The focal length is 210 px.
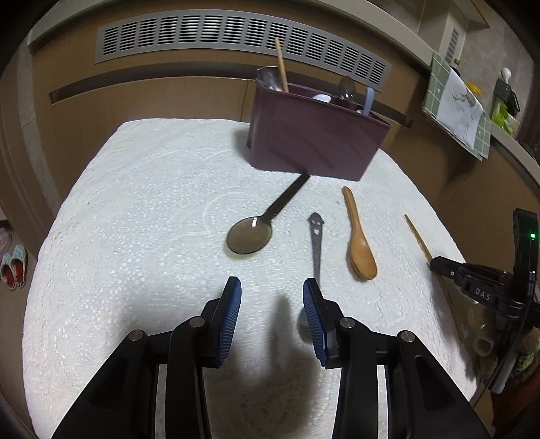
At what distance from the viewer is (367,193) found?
0.929 ft

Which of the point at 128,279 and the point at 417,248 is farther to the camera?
the point at 417,248

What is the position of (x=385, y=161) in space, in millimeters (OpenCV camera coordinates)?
(257, -149, 396)

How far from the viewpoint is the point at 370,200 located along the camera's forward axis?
0.895 feet

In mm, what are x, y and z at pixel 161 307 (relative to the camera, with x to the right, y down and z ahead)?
(-77, 56, 124)

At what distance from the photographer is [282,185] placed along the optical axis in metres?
0.246

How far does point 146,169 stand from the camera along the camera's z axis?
0.213 metres

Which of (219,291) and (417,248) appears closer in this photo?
(219,291)

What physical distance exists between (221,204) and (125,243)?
10.1 centimetres

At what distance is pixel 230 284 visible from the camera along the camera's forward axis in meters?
0.108

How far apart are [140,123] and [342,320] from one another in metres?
0.411

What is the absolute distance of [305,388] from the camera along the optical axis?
10.7cm

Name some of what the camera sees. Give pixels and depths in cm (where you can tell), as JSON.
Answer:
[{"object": "slatted vent", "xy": [236, 34]}, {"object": "wooden spoon", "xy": [361, 250], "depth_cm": 19.0}, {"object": "small metal spoon", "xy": [316, 236], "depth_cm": 20.1}, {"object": "purple holder", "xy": [314, 146], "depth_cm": 24.1}, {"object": "green checked towel", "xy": [456, 104]}, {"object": "dark spoon", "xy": [250, 234], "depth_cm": 16.9}]

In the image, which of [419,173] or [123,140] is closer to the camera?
[123,140]

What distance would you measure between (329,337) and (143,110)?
16.94 inches

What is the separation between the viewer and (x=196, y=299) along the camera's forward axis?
135 mm

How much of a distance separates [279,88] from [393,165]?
310 millimetres

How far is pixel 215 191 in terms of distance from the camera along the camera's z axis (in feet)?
0.698
